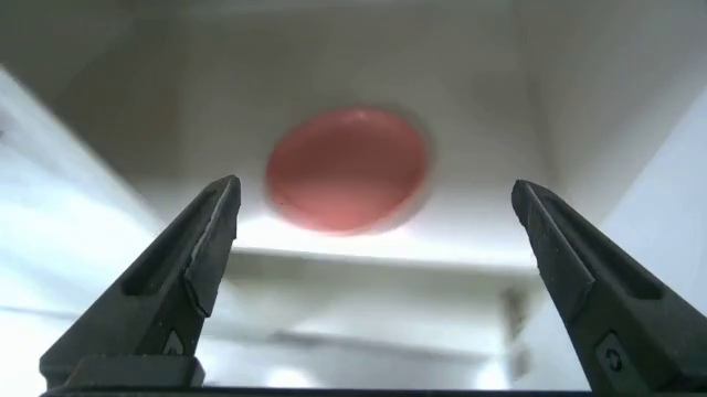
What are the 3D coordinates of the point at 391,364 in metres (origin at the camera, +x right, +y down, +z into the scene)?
(0.080, 0.310, 0.670)

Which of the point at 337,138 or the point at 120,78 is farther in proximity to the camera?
the point at 120,78

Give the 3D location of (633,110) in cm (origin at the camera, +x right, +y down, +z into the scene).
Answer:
(16.4, -5.1, 20.3)

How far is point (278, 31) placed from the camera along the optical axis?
0.641m

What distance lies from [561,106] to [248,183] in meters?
0.347

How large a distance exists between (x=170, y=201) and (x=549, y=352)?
1.484 ft

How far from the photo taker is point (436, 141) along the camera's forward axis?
16.97 inches

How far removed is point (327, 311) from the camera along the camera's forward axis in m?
0.624

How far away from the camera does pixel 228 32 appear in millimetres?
656

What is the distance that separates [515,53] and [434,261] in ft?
1.174

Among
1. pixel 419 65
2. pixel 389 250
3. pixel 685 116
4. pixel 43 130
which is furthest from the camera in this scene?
pixel 419 65

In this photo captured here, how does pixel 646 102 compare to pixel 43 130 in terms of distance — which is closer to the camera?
pixel 646 102

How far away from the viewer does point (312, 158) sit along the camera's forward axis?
0.411 m

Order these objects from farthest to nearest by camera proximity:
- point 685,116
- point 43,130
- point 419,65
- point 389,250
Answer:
point 419,65 > point 389,250 > point 43,130 > point 685,116

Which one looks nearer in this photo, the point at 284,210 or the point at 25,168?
the point at 25,168

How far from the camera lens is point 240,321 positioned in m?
0.601

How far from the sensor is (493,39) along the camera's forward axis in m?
0.539

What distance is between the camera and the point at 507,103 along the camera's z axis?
1.493 ft

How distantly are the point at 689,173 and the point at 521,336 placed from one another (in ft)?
1.173

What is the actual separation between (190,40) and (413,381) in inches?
29.39

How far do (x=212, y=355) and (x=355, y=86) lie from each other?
0.605m

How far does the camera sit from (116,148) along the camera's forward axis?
51.3cm

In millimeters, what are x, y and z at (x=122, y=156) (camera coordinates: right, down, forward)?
(-317, -61, 501)
